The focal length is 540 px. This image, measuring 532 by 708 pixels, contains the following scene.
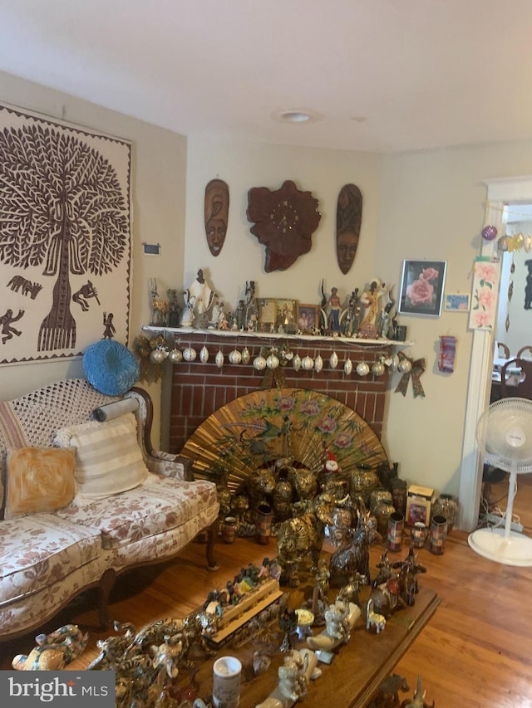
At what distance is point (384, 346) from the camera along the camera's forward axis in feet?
11.4

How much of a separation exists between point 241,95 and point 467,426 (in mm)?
2257

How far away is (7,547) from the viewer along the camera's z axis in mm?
2002

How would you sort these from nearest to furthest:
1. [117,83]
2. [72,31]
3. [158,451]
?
[72,31]
[117,83]
[158,451]

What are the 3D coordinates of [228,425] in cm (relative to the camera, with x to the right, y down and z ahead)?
(-23, 44, 336)

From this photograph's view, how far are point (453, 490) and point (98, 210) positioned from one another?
2664 mm

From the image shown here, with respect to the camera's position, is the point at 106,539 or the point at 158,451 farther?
the point at 158,451

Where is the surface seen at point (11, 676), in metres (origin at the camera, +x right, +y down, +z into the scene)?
(-0.57, 0.73, 1.22)

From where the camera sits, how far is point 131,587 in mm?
2609

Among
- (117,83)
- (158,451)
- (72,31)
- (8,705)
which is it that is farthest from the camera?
(158,451)

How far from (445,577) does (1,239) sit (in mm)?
2752

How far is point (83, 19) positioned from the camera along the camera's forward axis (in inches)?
73.7

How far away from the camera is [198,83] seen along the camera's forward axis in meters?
2.41

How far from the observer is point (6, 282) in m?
2.53

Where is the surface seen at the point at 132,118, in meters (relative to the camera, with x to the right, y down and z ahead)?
(-0.74, -1.31, 3.02)

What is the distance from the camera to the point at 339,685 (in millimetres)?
1507

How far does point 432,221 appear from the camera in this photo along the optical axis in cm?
334

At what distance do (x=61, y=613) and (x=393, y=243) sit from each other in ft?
9.01

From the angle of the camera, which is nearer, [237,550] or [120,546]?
[120,546]

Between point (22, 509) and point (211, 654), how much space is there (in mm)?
1140

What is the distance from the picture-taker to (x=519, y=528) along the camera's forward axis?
3410 mm

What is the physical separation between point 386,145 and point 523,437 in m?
1.87

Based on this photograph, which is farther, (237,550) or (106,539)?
(237,550)
